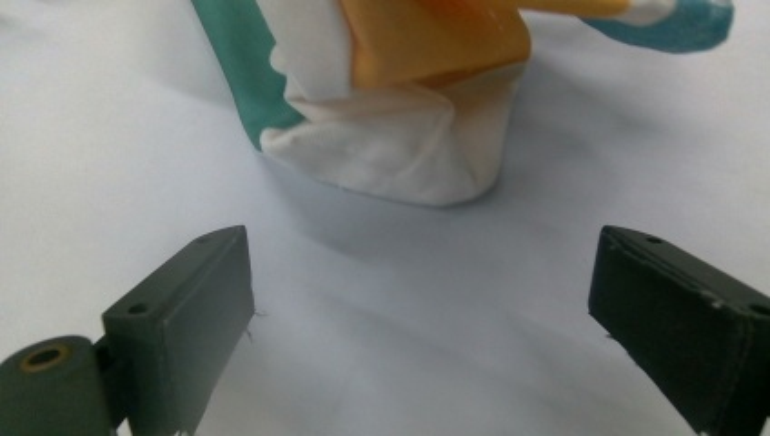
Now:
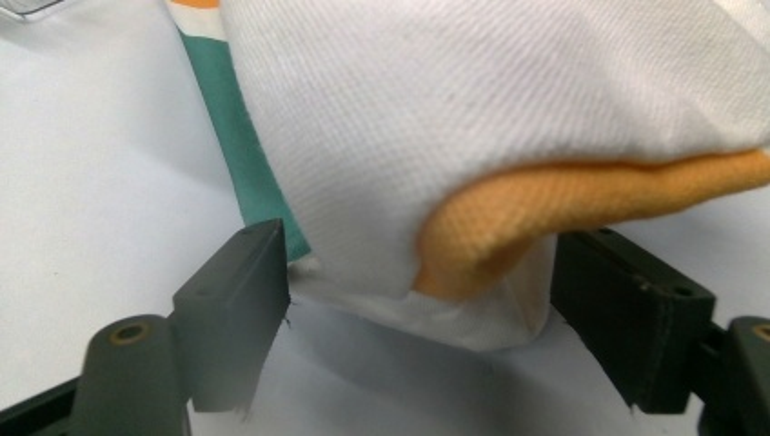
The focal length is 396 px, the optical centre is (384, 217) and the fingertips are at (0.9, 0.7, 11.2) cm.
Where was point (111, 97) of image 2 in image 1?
[124, 38]
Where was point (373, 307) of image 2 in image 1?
[350, 175]
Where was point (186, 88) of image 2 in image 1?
[190, 29]
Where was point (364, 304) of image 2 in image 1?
[341, 169]
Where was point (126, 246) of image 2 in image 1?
[144, 148]
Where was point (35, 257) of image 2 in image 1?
[69, 158]
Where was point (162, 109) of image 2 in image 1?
[170, 47]
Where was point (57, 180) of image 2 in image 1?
[82, 103]
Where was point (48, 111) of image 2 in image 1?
[69, 51]
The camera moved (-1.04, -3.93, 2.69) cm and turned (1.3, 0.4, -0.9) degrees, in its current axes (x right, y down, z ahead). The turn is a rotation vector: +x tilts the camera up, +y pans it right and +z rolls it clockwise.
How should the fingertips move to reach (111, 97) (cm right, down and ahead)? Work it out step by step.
Match in image 1: (124, 38)
Lens distortion: small
With the camera's turn undone = (124, 38) rotated by (-1.3, -0.4, 0.9) degrees = (125, 44)
Shift in y = 44 - 97 = -53 px
Pixels from centre = 44 - 217 = -173 px
Depth = (focal length * move down - pixels from centre * move ahead) / shift = (396 * (-3.93) - (-173) * 2.69) / (-53) = (-1556.28 - (-465.37)) / (-53) = -1090.91 / (-53) = 20.6 cm
Right of the camera ≈ -14.4 cm
Down from the camera ≈ -6.3 cm
From the fingertips = (right, down, depth) - fingertips = (-14.4, -6.3, 20.6) - (0.9, 0.7, 11.2) = (-15.3, -7.0, 9.4) cm
Between the fingers? no
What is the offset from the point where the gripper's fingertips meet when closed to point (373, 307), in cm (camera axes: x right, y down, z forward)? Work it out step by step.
Match in image 1: (350, 175)
Lens distortion: small
With the camera's turn undone = (350, 175) rotated by (-1.3, -0.4, 0.9) degrees = (348, 183)
Shift in y = 183 - 307 = -124 px
Pixels from centre = 183 - 217 = -34 px
Depth = (focal length * move down - pixels from centre * move ahead) / shift = (396 * (-3.93) - (-34) * 2.69) / (-124) = (-1556.28 - (-91.46)) / (-124) = -1464.82 / (-124) = 11.8 cm
Right of the camera = (x - centre x) * depth / focal length = (373 - 384) * 11.8 / 396 = -0.3 cm
Down from the camera = (y - centre y) * depth / focal length = (307 - 217) * 11.8 / 396 = 2.7 cm
From the fingertips = (right, down, depth) - fingertips = (-0.3, 2.7, 11.8) - (0.9, 0.7, 11.2) = (-1.2, 2.0, 0.6) cm
Between the fingers? no
